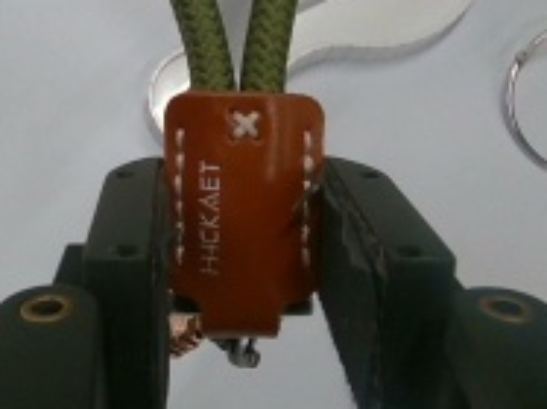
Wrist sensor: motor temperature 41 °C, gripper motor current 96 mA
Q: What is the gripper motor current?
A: The gripper motor current is 96 mA.
Q: Depth estimate for pixel column 65, row 100, please. Tell me briefly.
A: Depth: 308mm.
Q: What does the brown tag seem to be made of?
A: Stitched leather
Q: Which of the keychain strap @ column 247, row 200 and pixel column 48, row 147 is at the greater distance from the camera? Answer in a sentence.
A: Pixel column 48, row 147 is deeper.
Q: From the camera's viewpoint, is pixel column 352, row 74 closer in than pixel column 191, row 112? Return a boolean.
A: false
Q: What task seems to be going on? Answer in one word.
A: Grasping
Q: how far away is pixel column 48, row 147 from the keychain strap @ column 247, row 200
Tell me briefly.
A: Best guess: 229mm.
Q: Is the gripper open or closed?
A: The gripper is closed on the brown piece.
